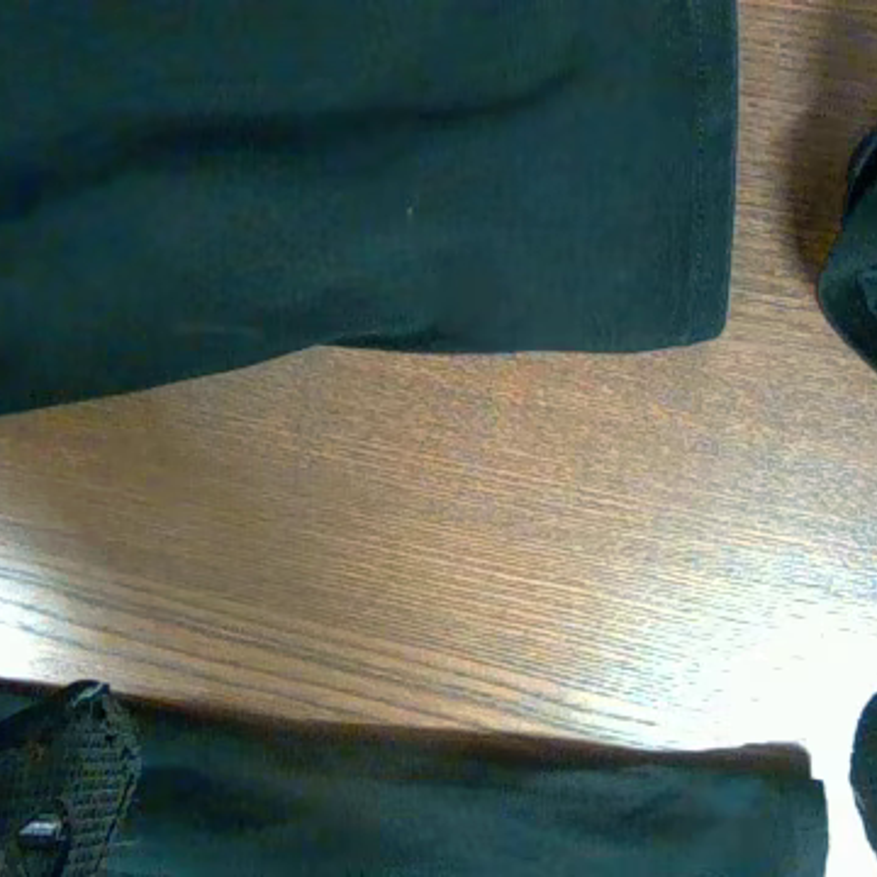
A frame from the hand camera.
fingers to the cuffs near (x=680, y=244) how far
0.193 m
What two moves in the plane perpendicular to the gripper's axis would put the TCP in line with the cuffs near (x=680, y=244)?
right by 0.059 m, up by 0.022 m
